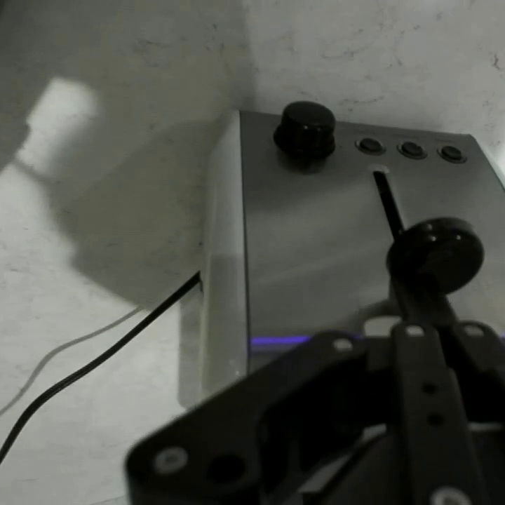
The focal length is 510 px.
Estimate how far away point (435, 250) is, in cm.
15.8
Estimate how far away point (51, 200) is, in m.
0.313
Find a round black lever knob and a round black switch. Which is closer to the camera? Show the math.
Round black lever knob: at (437, 254), depth ≈ 15.9 cm
Round black switch: at (303, 135), depth ≈ 23.7 cm
Compare the depths: 15.9 < 23.7
Closer: round black lever knob
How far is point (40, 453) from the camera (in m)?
0.537
